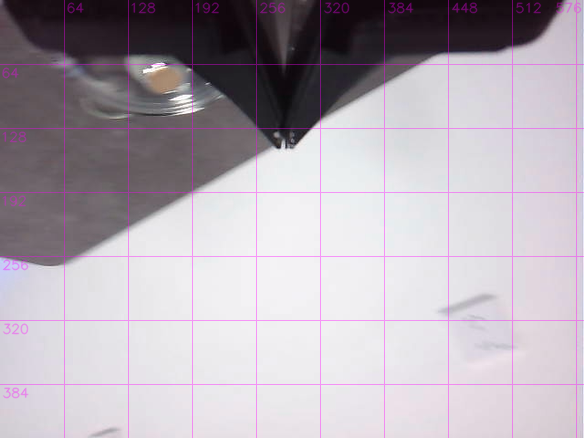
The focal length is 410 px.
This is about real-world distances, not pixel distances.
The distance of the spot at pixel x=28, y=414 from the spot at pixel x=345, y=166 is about 103 cm.
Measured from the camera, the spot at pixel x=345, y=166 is 88 cm away.
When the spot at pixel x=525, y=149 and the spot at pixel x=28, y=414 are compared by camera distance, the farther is the spot at pixel x=28, y=414.
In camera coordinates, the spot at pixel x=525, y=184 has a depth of 69 cm.
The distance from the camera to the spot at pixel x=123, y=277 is 107 cm.
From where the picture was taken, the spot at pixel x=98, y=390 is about 99 cm away.
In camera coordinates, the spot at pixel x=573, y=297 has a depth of 62 cm.
